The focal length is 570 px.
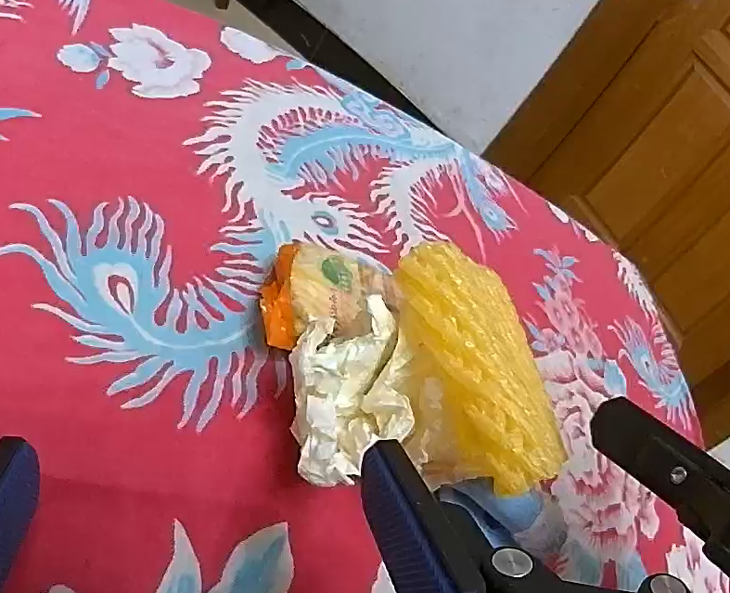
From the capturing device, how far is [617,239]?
154.9 centimetres

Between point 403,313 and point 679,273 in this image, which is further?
point 679,273

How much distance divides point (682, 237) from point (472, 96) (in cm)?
70.1

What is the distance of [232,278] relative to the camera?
0.684 feet

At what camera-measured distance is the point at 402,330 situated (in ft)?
0.55

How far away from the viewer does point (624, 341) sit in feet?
1.23

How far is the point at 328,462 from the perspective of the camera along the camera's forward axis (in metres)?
0.15

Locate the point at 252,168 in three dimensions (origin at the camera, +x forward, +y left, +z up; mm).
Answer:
(255, 50, 59)

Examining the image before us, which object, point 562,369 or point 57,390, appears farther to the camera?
point 562,369

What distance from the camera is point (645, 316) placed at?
16.94 inches

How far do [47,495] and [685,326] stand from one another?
169.6cm

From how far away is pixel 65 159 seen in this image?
197 mm

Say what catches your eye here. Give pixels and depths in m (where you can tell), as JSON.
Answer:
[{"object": "yellow foam fruit net", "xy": [478, 367]}, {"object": "red flowered tablecloth", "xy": [49, 367], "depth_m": 0.147}, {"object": "orange wrapper", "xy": [293, 294], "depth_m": 0.193}, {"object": "light-blue scrap", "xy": [509, 510], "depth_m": 0.189}]

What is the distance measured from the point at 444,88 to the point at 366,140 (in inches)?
49.11

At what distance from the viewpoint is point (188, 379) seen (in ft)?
0.57

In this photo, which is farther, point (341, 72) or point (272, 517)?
point (341, 72)

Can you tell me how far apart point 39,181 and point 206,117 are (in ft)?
0.33

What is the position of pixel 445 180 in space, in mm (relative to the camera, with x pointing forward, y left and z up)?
(357, -53, 72)
